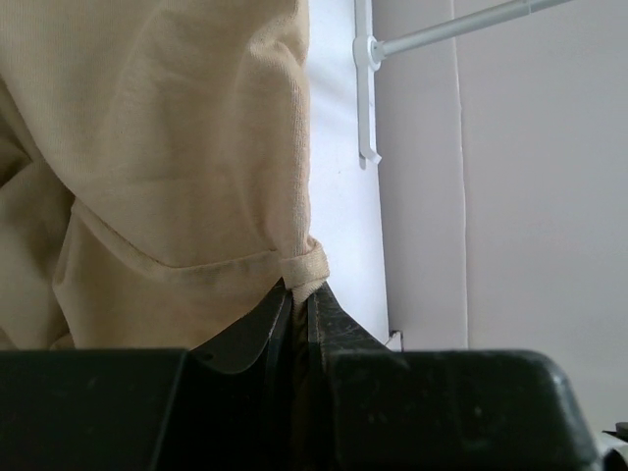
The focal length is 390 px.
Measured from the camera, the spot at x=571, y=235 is 64.0 centimetres away.
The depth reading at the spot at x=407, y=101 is 73.8 centimetres.
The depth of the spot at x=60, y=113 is 18.5 centimetres.
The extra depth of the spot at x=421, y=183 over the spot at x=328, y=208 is 22.0 centimetres.
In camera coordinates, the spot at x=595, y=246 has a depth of 62.6 centimetres.
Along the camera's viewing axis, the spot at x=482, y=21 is 54.6 centimetres out.
